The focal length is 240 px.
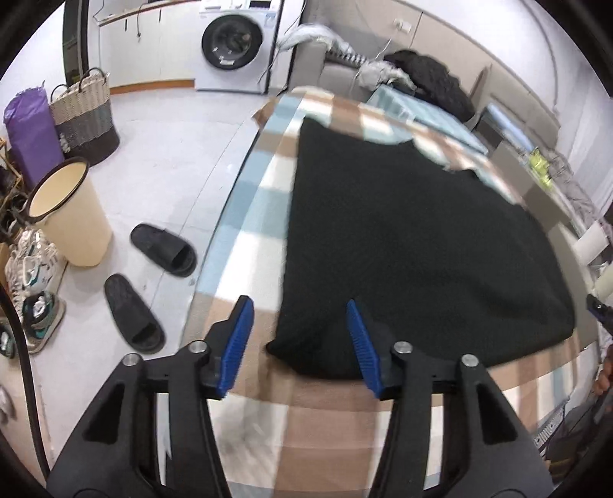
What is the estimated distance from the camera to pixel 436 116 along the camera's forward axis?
1167 millimetres

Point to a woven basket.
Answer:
(86, 115)

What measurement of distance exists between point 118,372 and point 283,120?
0.409 m

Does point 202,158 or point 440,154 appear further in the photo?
point 202,158

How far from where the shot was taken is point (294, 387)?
15.2 centimetres

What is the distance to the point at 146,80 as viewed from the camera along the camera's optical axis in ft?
5.412

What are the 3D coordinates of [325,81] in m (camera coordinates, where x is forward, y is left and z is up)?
(1.439, -0.181, 1.188)

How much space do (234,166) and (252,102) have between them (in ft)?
3.114

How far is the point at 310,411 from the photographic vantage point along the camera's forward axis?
0.469ft

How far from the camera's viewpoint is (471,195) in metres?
0.319

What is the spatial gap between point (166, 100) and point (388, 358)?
92.76 inches

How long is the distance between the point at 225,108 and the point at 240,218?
1725mm

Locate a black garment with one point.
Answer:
(414,245)

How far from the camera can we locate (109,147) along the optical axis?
1.005 m

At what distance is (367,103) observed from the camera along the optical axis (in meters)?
1.468

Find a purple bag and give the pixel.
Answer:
[31,134]

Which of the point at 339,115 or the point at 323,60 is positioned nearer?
the point at 339,115

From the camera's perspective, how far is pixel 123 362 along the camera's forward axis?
0.059 m

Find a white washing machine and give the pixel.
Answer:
(238, 42)

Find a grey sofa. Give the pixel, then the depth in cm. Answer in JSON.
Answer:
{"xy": [337, 73], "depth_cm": 137.8}

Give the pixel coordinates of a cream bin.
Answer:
(73, 218)

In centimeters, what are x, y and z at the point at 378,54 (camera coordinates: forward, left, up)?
(162.7, -74.6, 180.3)

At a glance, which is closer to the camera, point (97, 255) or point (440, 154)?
point (440, 154)
